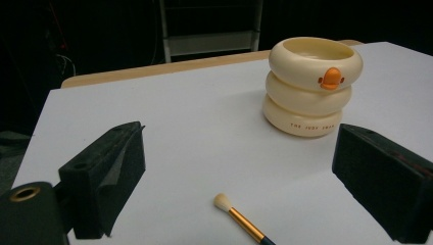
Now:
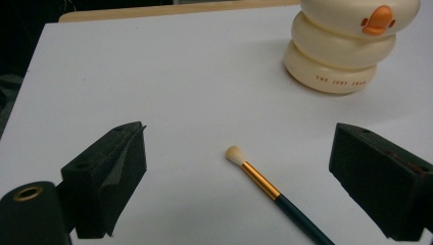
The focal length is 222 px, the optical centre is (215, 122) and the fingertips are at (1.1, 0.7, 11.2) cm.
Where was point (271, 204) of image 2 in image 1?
out of view
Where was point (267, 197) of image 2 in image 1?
[252, 240]
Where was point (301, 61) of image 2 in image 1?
[277, 111]
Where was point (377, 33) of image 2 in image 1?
[332, 88]
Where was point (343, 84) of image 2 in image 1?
[314, 128]
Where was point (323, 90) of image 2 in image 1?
[298, 134]
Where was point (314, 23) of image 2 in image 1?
[282, 81]
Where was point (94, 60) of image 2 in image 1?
[93, 121]
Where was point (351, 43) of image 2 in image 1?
[315, 95]
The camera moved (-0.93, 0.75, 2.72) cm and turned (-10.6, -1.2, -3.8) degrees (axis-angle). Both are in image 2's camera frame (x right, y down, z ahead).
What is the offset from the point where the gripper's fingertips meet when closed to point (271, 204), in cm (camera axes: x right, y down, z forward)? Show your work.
Same point in image 1: out of view, so can't triangulate
Depth: about 16.0 cm
Right of the camera = (x - centre x) * depth / focal length = (271 - 215) * 16.0 / 222 = 4.0 cm
Down from the camera = (y - centre y) * depth / focal length = (204 - 122) * 16.0 / 222 = 5.9 cm
From the fingertips = (right, down, depth) - fingertips = (4.0, 5.9, 16.0) - (1.1, 0.7, 11.2) = (2.9, 5.2, 4.8) cm
Would closing now pinch that exact spot? no
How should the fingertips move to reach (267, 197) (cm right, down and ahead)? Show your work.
Same point in image 1: (252, 240)
Lens distortion: small
Corrected for the turn = (252, 240) rotated by (10.6, 1.2, 3.8) degrees = (248, 194)
Shift in x = 248 - 267 = -19 px
Pixels from centre = 248 - 215 = 33 px
Depth = (focal length * move right - pixels from centre * move ahead) / shift = (222 * (-0.93) - 33 * 2.72) / (-19) = (-206.46 - 89.76) / (-19) = -296.22 / (-19) = 15.6 cm
Right of the camera = (x - centre x) * depth / focal length = (267 - 215) * 15.6 / 222 = 3.7 cm
Down from the camera = (y - centre y) * depth / focal length = (197 - 122) * 15.6 / 222 = 5.3 cm
From the fingertips = (right, down, depth) - fingertips = (3.7, 5.3, 15.6) - (1.1, 0.7, 11.2) = (2.6, 4.6, 4.4) cm
Would closing now pinch that exact spot? no
